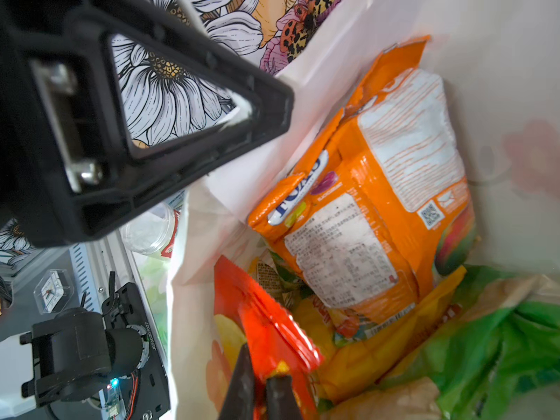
proximity winner the spot at column 378, row 195 vs the spot at column 2, row 367:
The spot at column 378, row 195
proximity winner the spot at column 270, row 153 vs the spot at column 348, row 115:
The spot at column 270, row 153
proximity winner the spot at column 513, row 27 vs the spot at column 32, row 258:
The spot at column 513, row 27
the spot at column 74, row 272 range from camera:
16.7 inches
the spot at column 378, row 195 distance from the spot at column 270, row 153:
2.7 inches
